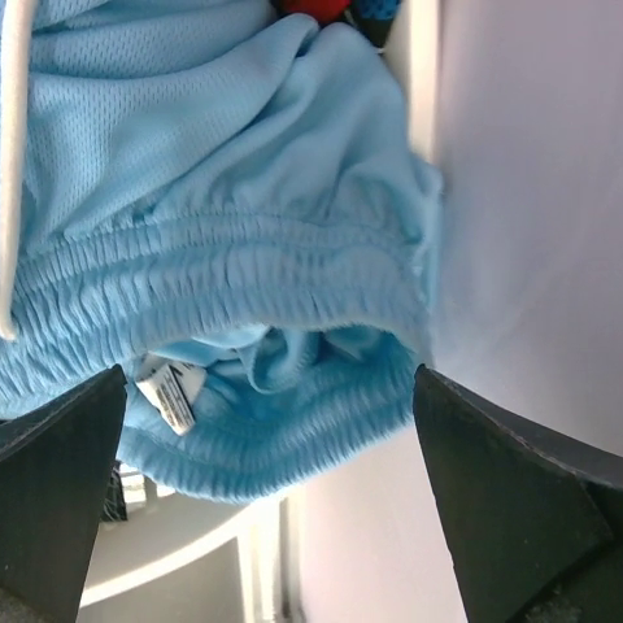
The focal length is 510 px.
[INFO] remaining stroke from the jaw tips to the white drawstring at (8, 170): 2.8 cm
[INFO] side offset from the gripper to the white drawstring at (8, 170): Left 6.4 cm
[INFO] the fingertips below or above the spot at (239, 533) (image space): Above
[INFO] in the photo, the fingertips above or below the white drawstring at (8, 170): Below
